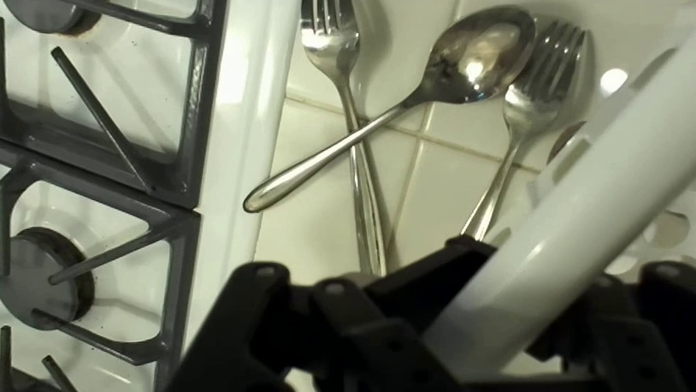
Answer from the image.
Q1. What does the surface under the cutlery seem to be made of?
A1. Glossy, light-coloured tiles

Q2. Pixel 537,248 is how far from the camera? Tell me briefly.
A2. It's about 118 millimetres away.

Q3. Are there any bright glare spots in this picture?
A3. Yes, on shiny surfaces.

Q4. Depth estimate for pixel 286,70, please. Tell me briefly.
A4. I'd estimate 306 millimetres.

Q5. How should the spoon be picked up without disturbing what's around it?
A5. Grip it by the handle and lift it straight up, since it lies across a fork.

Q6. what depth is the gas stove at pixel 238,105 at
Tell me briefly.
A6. It's about 324 millimetres away.

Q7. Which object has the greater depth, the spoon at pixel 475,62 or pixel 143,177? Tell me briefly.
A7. Pixel 143,177 sits farther back.

